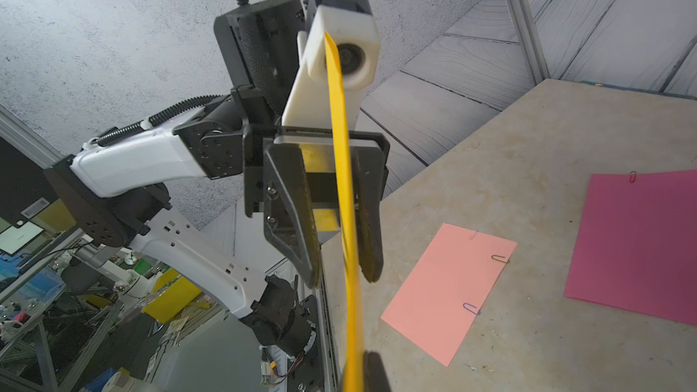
real length of the flat salmon sheet @ (448, 297)?
(A) 4 inches
(B) 8 inches
(C) 2 inches
-> B
What does the flat salmon sheet @ (448, 297) measure across?
(A) 2 inches
(B) 5 inches
(C) 4 inches
(D) 3 inches
-> B
Which is the far one, the magenta sheet @ (654, 251) or the flat salmon sheet @ (448, 297)?
(A) the flat salmon sheet
(B) the magenta sheet
-> A
The red clip is how far from the camera?
(A) 31 inches
(B) 17 inches
(C) 100 inches
(D) 56 inches
-> B
